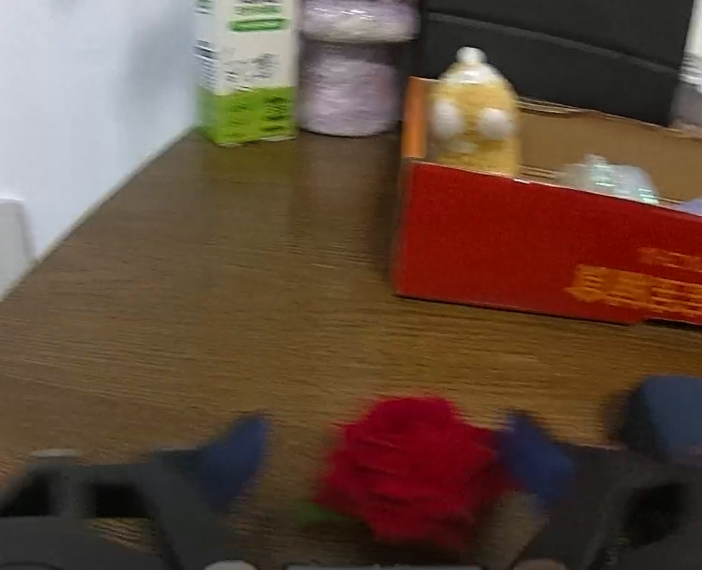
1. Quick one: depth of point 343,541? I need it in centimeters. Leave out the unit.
14.9
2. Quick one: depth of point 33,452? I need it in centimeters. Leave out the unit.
16.3
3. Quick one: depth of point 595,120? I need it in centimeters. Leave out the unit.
40.2
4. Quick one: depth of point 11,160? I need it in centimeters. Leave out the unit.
65.3
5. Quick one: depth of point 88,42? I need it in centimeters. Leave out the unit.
55.9
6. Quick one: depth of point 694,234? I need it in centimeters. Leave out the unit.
21.5
